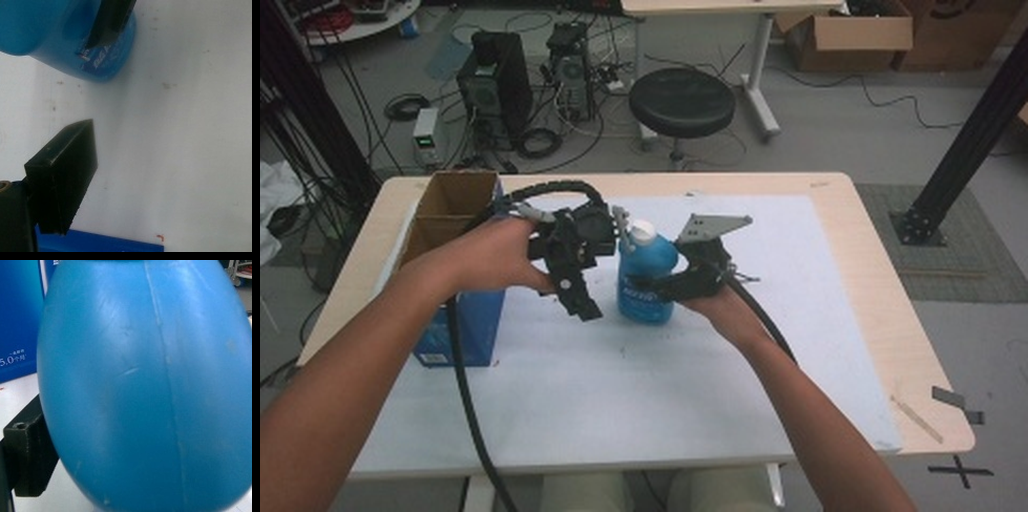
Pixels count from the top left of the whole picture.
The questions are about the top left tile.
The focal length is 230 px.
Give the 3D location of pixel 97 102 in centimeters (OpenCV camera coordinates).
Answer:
(-3.3, -2.8, 27.7)

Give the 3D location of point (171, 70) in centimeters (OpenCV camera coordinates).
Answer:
(5.3, -6.3, 25.7)

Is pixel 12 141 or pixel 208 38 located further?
pixel 12 141

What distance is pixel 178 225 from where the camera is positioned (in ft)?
0.913

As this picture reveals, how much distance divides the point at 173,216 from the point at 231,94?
0.540 feet

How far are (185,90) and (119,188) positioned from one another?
143 mm

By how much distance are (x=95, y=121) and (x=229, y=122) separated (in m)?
0.158

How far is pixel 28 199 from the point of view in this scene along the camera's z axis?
7.0 centimetres

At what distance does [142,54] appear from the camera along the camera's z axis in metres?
0.261

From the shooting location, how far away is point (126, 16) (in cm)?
14.6

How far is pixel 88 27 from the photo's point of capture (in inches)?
6.02

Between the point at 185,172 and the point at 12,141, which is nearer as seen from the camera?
the point at 185,172

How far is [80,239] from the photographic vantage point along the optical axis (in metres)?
0.290

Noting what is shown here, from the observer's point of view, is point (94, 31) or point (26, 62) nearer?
point (94, 31)

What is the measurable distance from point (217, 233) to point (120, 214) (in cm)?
12.4

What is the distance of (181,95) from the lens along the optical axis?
259 mm

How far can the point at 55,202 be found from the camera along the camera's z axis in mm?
74
